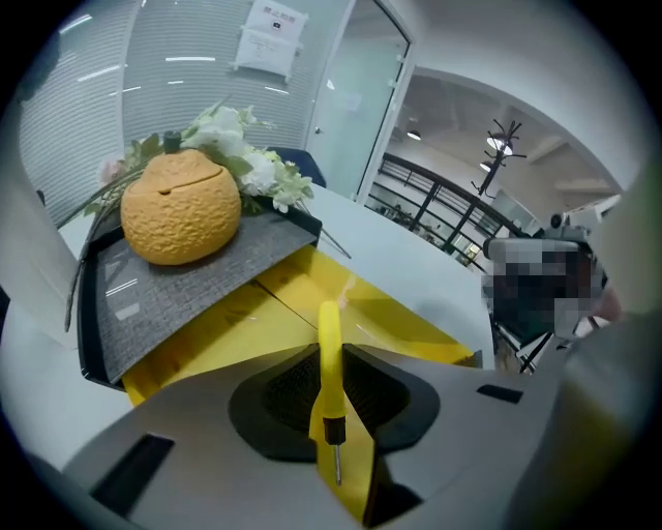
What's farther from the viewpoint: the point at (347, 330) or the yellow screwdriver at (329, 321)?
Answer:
The point at (347, 330)
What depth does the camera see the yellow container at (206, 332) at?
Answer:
4.4 inches
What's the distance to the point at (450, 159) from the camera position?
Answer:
110.2 inches
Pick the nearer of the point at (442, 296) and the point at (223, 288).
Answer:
The point at (223, 288)
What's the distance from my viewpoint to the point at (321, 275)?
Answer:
7.0 inches
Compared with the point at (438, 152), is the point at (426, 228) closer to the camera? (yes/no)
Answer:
Yes
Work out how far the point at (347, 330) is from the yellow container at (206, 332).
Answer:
5.4 inches
